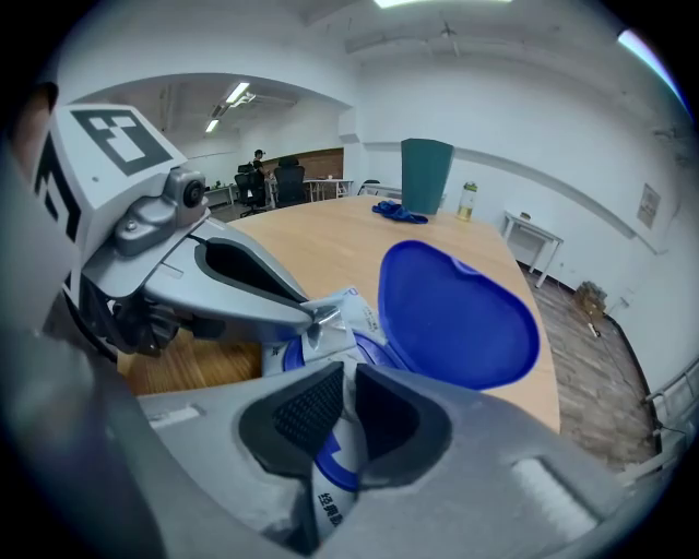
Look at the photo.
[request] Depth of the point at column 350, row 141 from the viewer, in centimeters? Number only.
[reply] 254.8
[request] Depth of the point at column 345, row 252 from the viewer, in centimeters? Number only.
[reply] 28.9
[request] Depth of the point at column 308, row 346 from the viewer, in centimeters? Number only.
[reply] 10.8
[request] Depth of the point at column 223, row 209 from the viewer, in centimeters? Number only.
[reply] 409.6
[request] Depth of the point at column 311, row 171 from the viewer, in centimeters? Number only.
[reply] 342.7
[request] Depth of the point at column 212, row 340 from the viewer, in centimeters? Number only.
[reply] 7.4
